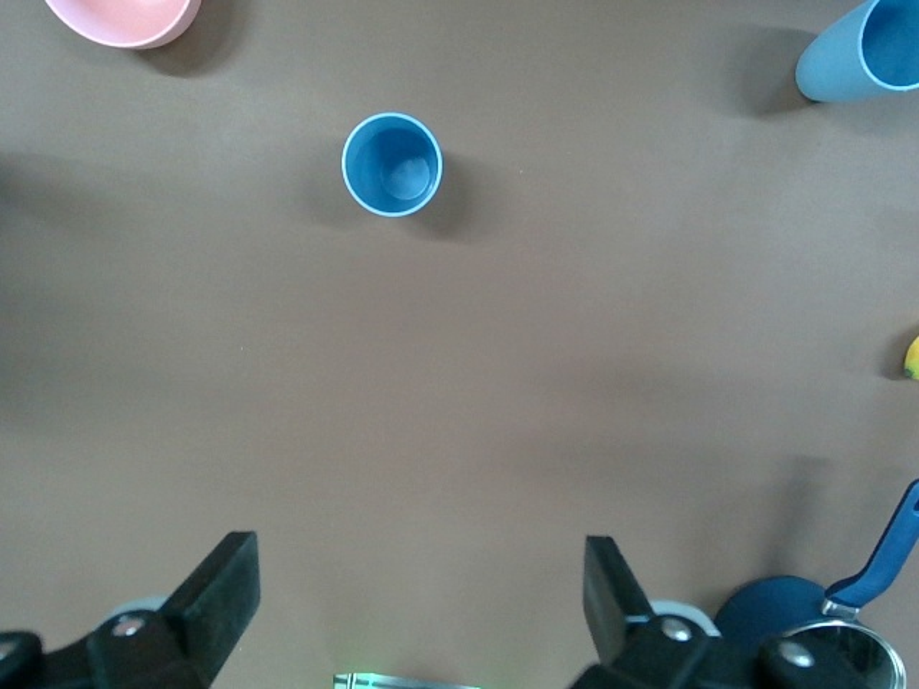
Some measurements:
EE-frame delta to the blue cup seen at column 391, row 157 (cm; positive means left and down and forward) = (+5, -20, +39)
